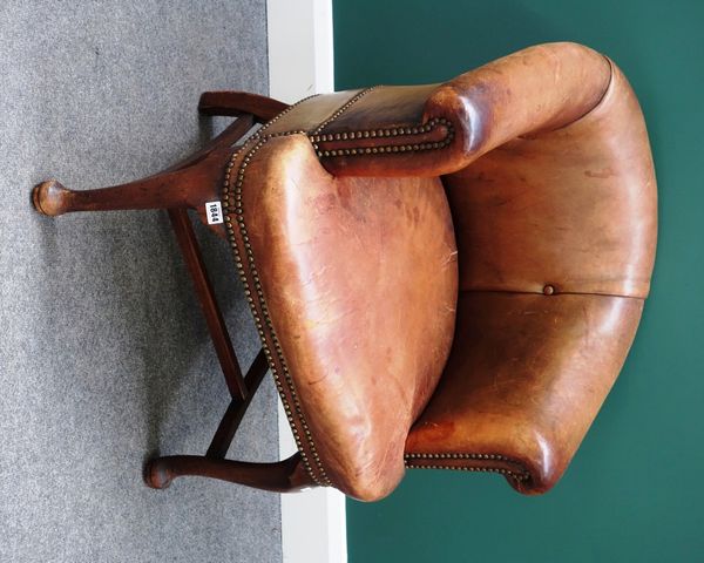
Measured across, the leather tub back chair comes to 0.71 meters.
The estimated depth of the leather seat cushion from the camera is 2.00 meters.
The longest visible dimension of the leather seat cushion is 0.53 meters.
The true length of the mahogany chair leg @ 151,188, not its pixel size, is 0.35 meters.
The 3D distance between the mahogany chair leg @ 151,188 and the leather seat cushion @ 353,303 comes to 0.36 meters.
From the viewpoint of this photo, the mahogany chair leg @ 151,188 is 2.08 meters away.
